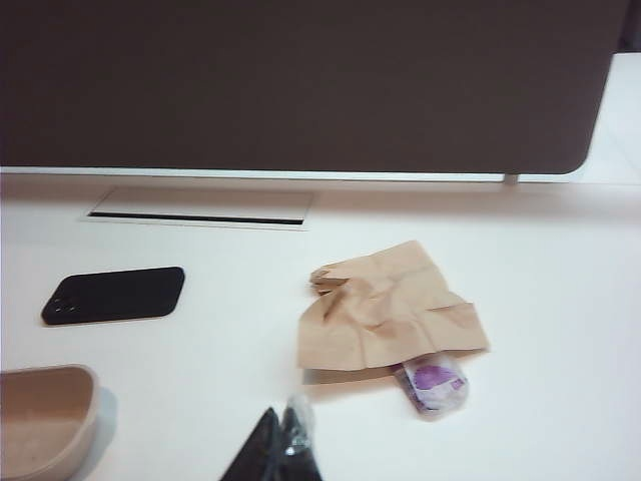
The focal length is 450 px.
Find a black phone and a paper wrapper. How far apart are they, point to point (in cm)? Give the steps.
Black phone: pixel (145, 293), depth ≈ 57.9 cm
Paper wrapper: pixel (386, 311), depth ≈ 49.5 cm
Difference in the image plane ≈ 29.4 cm
Depth difference = 57.9 - 49.5 = 8.4 cm
Distance = sqrt(difference in the image plane^2 + depth difference^2) = sqrt(29.4^2 + 8.4^2) = 30.6 cm
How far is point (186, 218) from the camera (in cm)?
73.5
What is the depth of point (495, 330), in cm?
49.9
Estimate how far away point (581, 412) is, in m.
0.415
